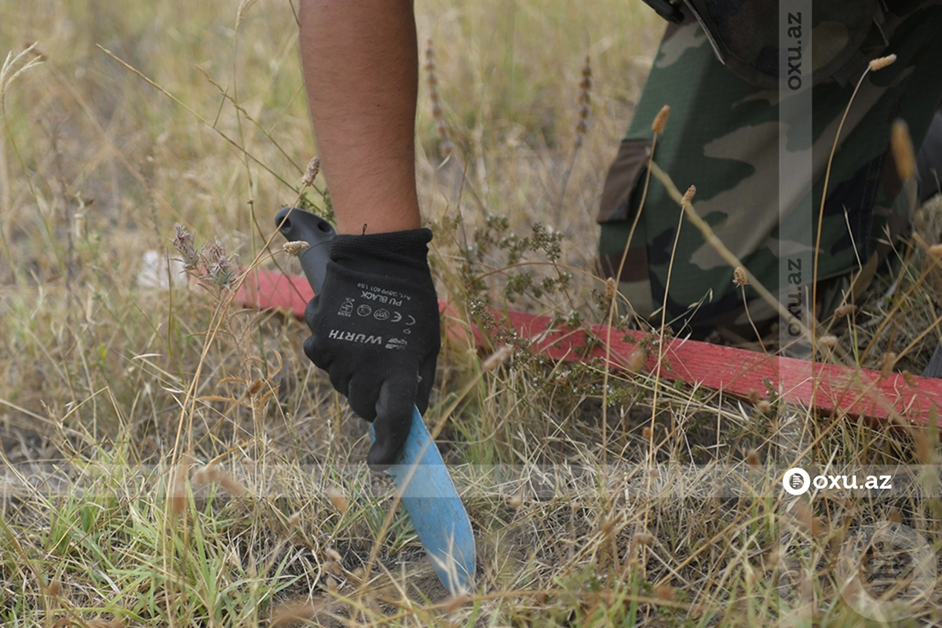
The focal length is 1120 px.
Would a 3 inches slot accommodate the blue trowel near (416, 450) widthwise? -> Yes.
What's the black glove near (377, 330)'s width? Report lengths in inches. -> 4.0
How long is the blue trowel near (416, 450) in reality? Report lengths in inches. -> 12.3
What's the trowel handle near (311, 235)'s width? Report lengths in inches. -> 1.5
